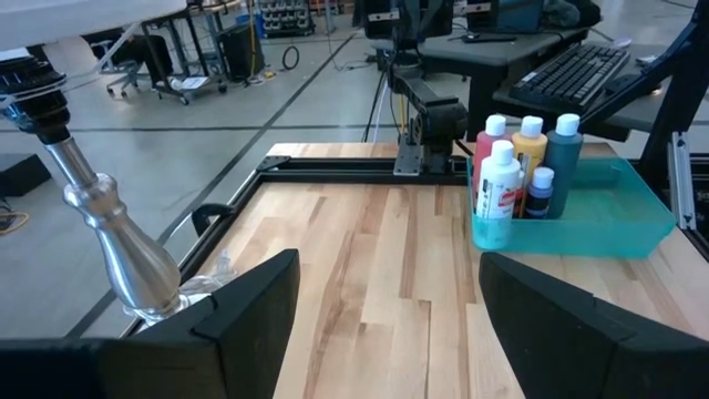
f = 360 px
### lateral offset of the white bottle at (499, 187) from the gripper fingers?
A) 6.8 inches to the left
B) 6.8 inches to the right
B)

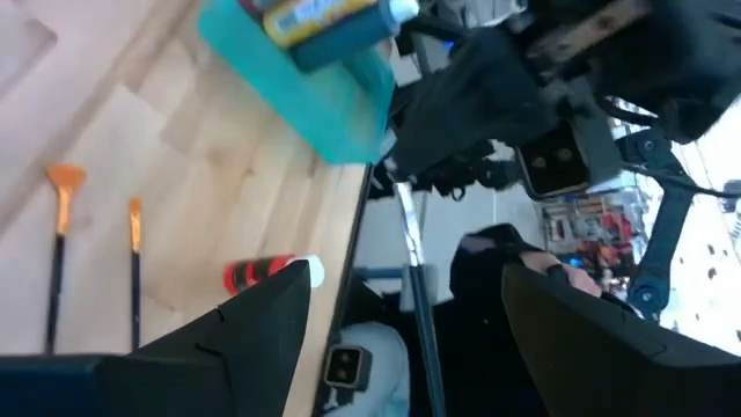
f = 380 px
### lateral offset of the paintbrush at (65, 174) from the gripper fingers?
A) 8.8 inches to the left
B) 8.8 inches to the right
A)

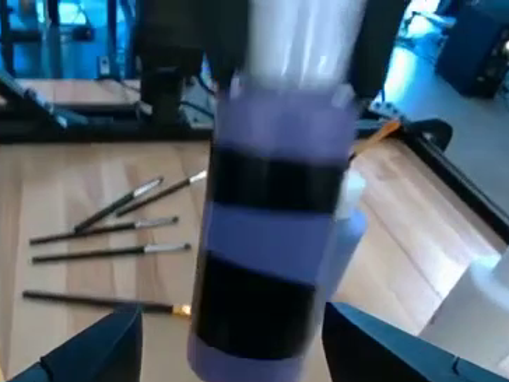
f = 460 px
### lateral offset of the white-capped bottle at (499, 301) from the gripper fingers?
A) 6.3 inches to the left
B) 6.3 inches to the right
B)

